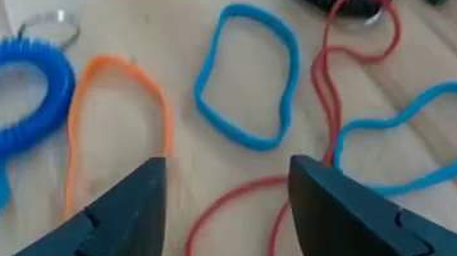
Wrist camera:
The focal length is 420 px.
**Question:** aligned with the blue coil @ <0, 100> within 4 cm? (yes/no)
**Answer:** no

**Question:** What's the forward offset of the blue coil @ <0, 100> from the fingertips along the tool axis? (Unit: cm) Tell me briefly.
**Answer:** Looks like 5.8 cm.

